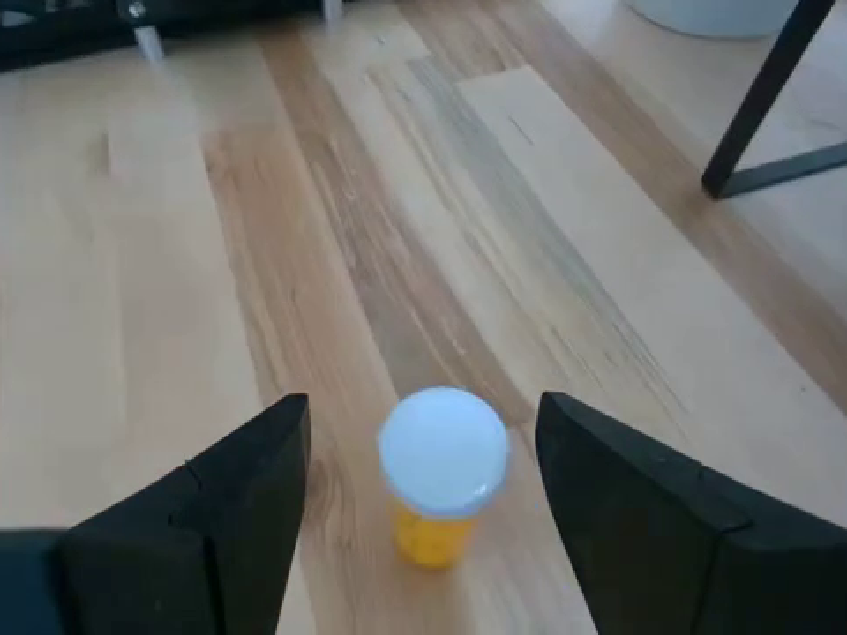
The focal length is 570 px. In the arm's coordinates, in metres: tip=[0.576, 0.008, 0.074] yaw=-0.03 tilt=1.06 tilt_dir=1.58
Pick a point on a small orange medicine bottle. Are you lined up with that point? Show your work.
Small orange medicine bottle: pixel (443, 468)
Spot straight below the gripper: (426, 437)
Error right in the image ≈ 0.003 m
Error up in the image ≈ -0.007 m
Image right, in the arm's axes = (cos(yaw), sin(yaw)) = (cos(-0.03), sin(-0.03)) = (1.000, -0.030)
Image up, in the arm's axes = (-sin(yaw), cos(yaw)) = (0.030, 1.000)
Move = error right * image right + error up * image up = 0.003 * (1.000, -0.030) + (-0.007) * (0.030, 1.000) = (0.003, -0.007) m
New position = tip + move = (0.576, 0.008) + (0.003, -0.007) = (0.579, 0.001) m
Distance to move = sqrt(0.003^2 + (-0.007)^2) = 0.008 m
Lined up (within 0.02 m)? 0.008 < 0.02, so yes
